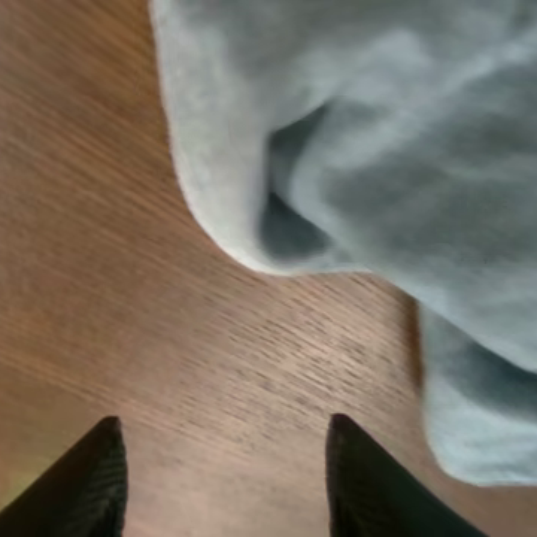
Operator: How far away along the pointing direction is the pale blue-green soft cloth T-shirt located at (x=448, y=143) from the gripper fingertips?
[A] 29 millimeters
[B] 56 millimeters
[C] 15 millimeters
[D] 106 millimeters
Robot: A
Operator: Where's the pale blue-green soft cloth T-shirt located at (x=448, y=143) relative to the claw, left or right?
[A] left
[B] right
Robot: B
